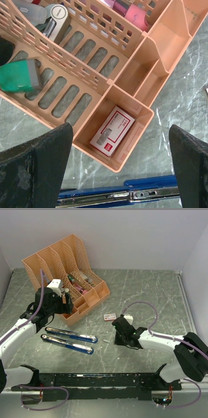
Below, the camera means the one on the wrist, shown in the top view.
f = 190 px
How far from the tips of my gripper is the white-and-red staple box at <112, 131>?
about 5.4 inches
